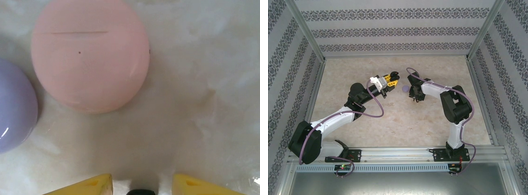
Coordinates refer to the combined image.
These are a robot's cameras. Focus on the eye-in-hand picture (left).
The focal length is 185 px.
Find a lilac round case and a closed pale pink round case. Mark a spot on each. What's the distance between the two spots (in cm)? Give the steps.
Lilac round case: pixel (10, 106), depth ≈ 7.9 cm
Closed pale pink round case: pixel (90, 55), depth ≈ 6.9 cm
Gap in the image plane ≈ 4.2 cm
Depth gap = 7.9 - 6.9 = 1.0 cm
Total distance = sqrt(gap in the image plane^2 + depth gap^2) = sqrt(4.2^2 + 1.0^2) = 4.3 cm
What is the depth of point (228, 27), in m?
0.078
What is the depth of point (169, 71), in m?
0.085
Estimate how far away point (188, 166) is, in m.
0.092
